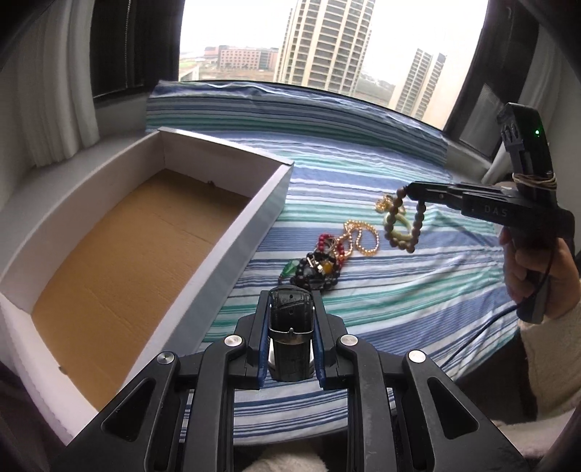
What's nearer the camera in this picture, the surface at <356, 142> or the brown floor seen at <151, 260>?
The brown floor seen at <151, 260>, I think.
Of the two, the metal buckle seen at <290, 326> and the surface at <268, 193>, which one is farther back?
The farther one is the surface at <268, 193>.
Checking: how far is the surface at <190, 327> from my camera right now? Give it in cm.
Its depth is about 19.9 cm.
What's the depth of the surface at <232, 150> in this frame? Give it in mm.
That's 367 mm.
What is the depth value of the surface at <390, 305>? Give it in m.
About 0.332 m from the camera.
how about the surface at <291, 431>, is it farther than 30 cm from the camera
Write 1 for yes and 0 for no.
0
